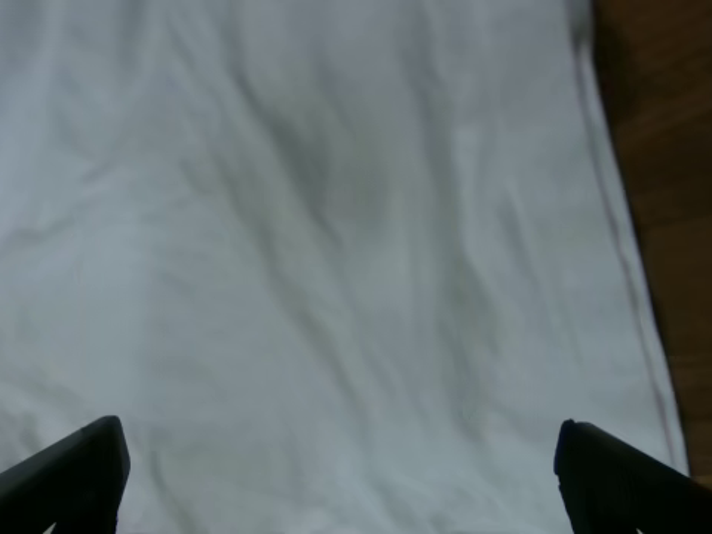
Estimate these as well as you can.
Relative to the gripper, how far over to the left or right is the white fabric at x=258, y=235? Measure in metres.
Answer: 0.043 to the left
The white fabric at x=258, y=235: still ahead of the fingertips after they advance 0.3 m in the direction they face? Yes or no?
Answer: no
